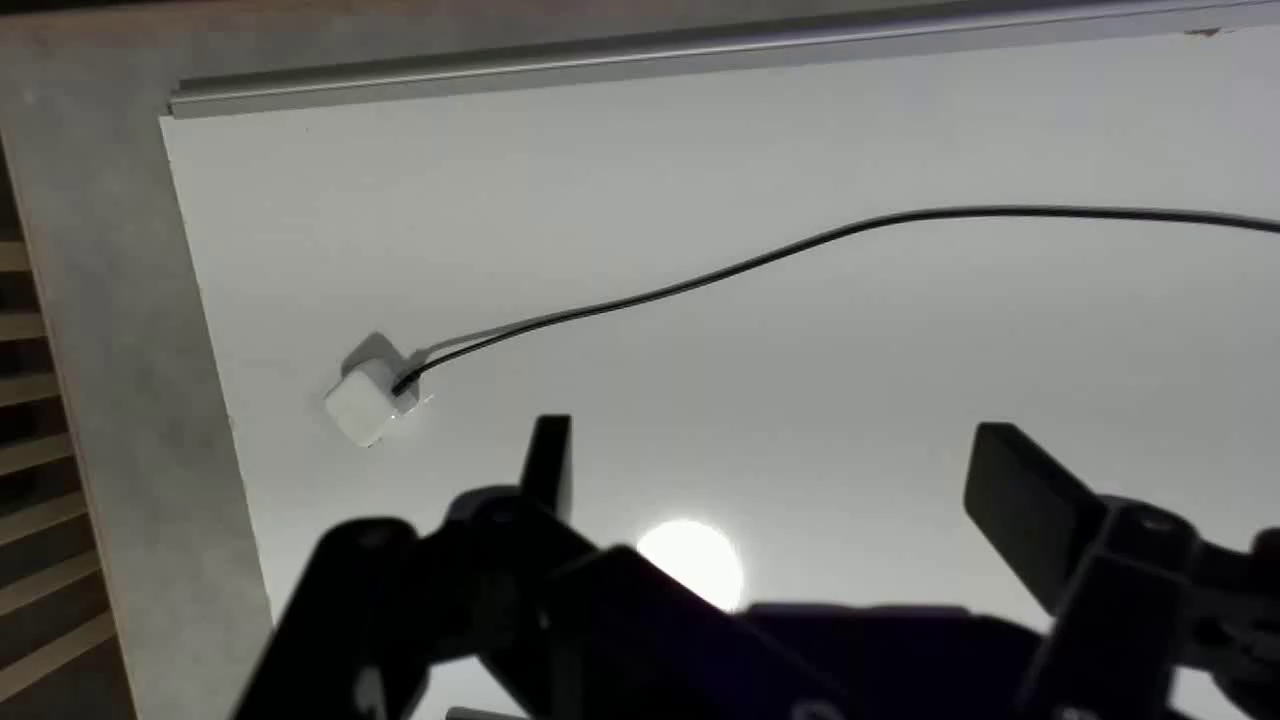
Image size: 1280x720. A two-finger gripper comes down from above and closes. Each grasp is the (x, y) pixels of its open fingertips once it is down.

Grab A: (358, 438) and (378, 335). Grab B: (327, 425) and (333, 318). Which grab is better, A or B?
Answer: A

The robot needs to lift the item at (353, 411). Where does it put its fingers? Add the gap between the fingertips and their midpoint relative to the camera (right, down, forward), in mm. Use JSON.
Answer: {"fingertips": [[365, 344], [430, 414]], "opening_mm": 64, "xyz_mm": [-166, 10, 501]}

